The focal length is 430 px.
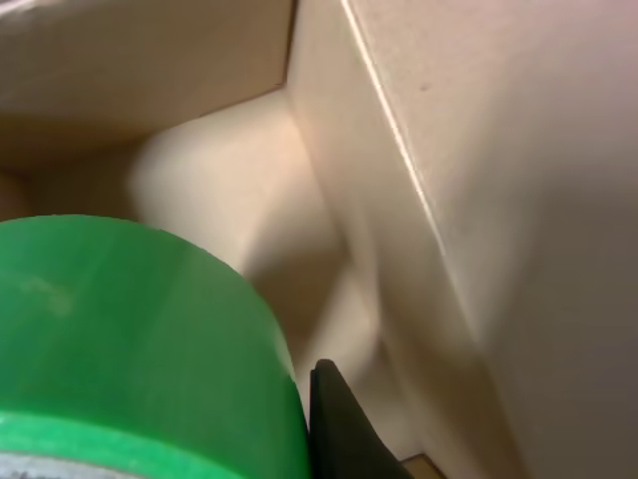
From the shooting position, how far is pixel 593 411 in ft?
0.35

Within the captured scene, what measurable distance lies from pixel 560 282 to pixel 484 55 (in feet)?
0.19

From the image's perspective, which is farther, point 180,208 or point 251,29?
point 180,208

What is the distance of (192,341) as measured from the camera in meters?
0.06

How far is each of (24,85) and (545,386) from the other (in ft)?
0.52

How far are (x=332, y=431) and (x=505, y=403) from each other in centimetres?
5.7

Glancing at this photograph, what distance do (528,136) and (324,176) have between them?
0.09 metres

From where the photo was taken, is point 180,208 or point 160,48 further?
point 180,208

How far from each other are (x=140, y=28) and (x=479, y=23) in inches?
3.44

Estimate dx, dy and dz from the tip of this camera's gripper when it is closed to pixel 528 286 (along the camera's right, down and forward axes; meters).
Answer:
(0.058, -0.023, 0.013)

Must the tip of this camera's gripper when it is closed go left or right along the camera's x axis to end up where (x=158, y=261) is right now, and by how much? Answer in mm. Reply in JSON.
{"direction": "left", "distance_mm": 19}

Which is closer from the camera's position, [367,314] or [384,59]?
[384,59]

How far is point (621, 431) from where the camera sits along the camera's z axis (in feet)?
0.36

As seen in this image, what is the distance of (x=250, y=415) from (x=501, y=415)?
0.07m

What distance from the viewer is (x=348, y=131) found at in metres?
0.14

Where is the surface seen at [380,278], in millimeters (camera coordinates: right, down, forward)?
(22, 15, 162)

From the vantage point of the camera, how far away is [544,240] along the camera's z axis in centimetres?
10.9

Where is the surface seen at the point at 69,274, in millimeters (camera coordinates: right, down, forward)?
(-37, 5, 61)

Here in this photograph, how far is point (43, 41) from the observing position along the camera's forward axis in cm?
10.0

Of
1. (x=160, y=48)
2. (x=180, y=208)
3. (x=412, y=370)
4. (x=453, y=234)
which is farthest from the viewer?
(x=180, y=208)

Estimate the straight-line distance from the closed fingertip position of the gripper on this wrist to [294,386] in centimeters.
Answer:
1.7

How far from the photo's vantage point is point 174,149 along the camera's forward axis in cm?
19.1

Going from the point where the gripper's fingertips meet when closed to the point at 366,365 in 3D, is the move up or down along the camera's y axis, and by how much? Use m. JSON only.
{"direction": "down", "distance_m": 0.022}

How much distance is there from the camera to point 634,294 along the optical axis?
11.4 centimetres

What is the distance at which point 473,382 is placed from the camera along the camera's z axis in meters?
0.12

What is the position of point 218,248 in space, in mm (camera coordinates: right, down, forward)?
(-46, 4, 192)

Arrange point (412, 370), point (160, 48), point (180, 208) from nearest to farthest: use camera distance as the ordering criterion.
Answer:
point (160, 48) → point (412, 370) → point (180, 208)
